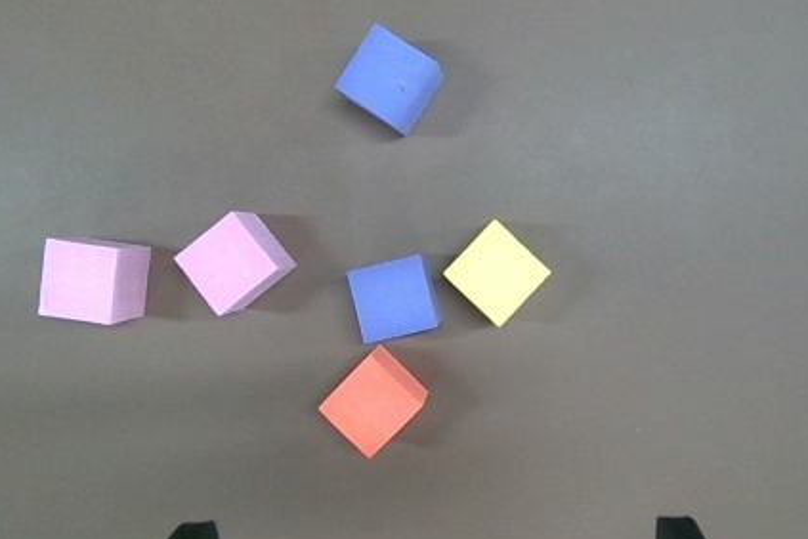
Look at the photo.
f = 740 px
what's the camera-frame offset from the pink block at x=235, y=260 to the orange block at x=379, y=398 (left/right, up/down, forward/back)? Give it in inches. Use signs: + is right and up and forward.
[4.5, -4.3, 0.0]
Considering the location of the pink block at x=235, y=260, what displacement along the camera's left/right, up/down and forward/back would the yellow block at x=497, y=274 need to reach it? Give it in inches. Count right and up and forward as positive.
[-8.2, 0.4, 0.2]
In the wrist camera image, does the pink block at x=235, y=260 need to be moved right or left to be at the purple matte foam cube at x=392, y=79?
right
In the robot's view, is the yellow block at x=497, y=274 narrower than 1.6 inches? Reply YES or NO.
NO
